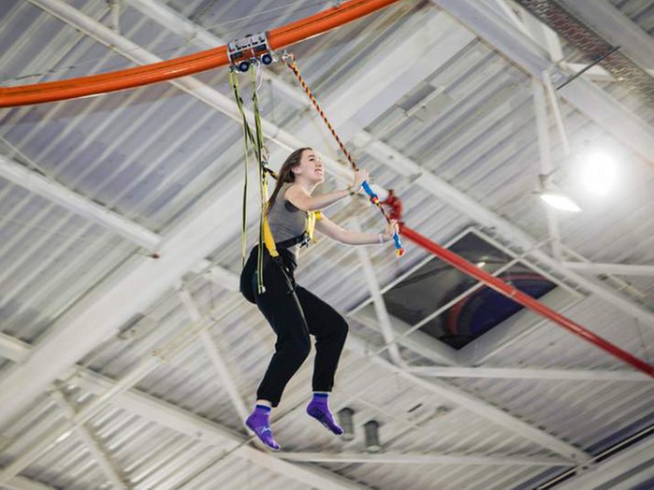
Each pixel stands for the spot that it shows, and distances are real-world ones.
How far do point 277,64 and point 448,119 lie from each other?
69.5 inches

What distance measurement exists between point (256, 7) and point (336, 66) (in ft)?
3.05

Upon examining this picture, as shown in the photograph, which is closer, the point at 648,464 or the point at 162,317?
the point at 162,317

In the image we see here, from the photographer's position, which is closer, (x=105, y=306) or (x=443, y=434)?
(x=105, y=306)

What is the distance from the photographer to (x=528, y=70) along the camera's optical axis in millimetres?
8421

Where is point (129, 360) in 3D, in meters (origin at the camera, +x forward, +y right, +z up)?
(10.73, -2.13, -1.24)

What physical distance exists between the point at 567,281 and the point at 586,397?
7.35 feet

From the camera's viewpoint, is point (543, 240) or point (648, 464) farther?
point (648, 464)

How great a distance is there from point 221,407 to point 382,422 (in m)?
2.05

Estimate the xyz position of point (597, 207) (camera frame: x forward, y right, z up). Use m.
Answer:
(10.17, 2.74, 0.38)

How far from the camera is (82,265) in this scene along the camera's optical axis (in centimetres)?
958

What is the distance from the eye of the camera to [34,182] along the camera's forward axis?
337 inches

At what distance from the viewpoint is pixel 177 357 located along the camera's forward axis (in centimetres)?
1073

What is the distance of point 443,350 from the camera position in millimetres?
11564

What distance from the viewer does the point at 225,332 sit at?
10.6 m

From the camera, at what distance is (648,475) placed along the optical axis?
1249 cm

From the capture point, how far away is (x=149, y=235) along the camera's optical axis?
360 inches

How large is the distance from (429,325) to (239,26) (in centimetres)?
457

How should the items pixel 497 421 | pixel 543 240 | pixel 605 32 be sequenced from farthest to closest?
pixel 497 421 → pixel 543 240 → pixel 605 32

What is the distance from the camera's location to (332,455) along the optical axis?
11956 mm

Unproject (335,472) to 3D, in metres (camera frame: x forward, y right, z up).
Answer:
(12.75, 0.11, -2.91)

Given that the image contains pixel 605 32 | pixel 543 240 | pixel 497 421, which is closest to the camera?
pixel 605 32

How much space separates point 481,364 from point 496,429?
4.62ft
